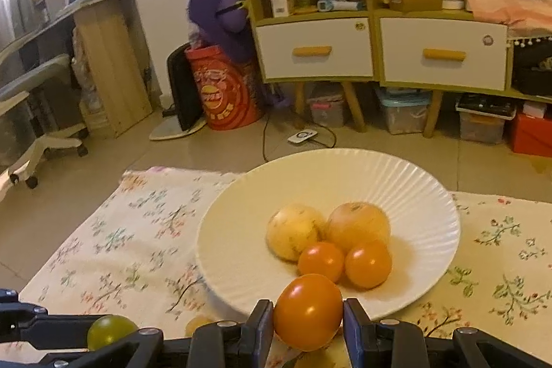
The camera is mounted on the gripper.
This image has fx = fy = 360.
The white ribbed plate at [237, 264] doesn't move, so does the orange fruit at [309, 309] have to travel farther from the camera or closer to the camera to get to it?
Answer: farther
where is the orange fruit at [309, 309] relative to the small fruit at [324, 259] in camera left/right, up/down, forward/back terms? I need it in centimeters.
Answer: 1.2 centimetres to the left, 0.8 centimetres down and 12.1 centimetres back
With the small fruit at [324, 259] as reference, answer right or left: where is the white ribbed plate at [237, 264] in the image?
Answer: left
